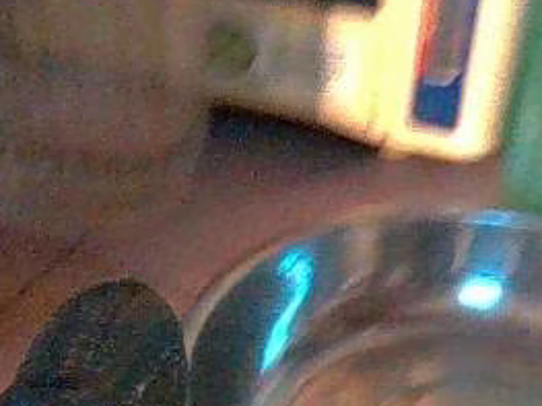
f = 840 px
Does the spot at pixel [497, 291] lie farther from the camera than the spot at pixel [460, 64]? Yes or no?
No.
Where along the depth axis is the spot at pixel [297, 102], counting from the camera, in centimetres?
32.2
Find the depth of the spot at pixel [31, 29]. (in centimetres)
29.9
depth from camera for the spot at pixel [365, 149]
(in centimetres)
34.0
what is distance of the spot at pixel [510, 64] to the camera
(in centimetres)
29.0
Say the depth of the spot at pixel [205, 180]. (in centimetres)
31.8
